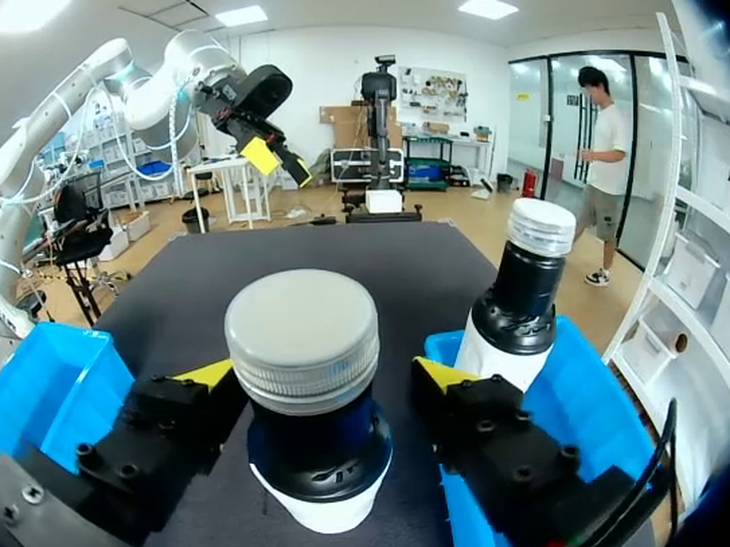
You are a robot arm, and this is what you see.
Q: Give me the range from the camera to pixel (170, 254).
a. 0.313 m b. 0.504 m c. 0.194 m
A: b.
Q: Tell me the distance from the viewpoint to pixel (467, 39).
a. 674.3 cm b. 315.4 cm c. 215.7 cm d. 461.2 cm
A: b.
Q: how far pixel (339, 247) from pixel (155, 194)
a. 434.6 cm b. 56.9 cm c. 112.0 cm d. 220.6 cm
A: a.
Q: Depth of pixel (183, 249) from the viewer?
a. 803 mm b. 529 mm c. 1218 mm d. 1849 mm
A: b.
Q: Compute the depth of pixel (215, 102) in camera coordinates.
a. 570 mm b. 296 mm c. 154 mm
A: b.
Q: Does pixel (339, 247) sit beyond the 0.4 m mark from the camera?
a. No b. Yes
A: b.
